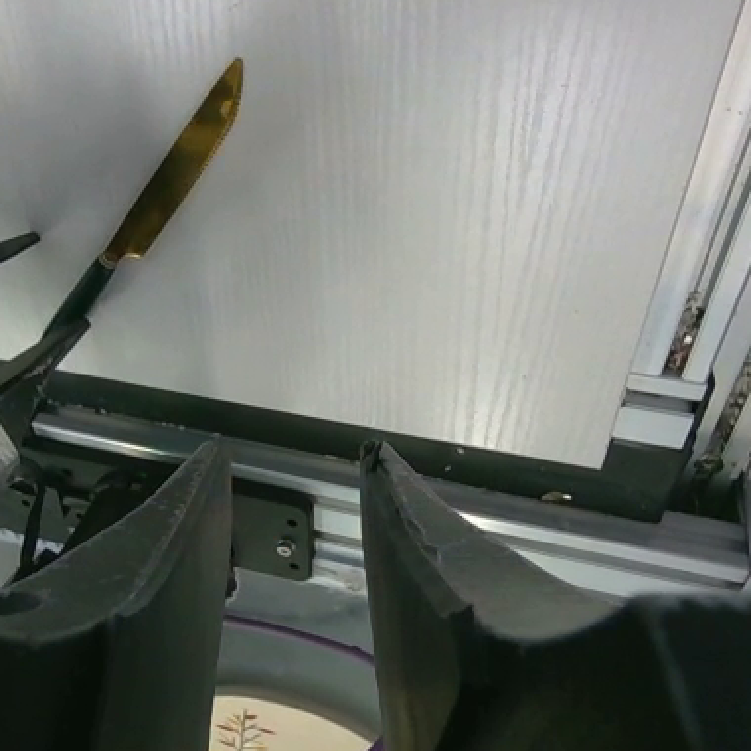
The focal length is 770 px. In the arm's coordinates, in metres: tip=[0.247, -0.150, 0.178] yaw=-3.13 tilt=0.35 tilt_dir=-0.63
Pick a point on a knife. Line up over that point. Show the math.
Knife: pixel (196, 145)
Where the gripper would land: (427, 126)
Offset right in the image ~ -0.090 m
Offset up in the image ~ -0.018 m
Image right, in the arm's axes = (cos(yaw), sin(yaw)) = (cos(-3.13), sin(-3.13)) = (-1.000, -0.012)
Image up, in the arm's axes = (-sin(yaw), cos(yaw)) = (0.012, -1.000)
Move = offset right * image right + offset up * image up = -0.090 * (-1.000, -0.012) + (-0.018) * (0.012, -1.000) = (0.090, 0.019) m
Target = tip + move = (0.247, -0.150) + (0.090, 0.019) = (0.337, -0.131) m
Length of the move = sqrt(0.090**2 + 0.019**2) = 0.092 m
Lined up before moving (within 0.02 m)? 0.092 >= 0.02, so no
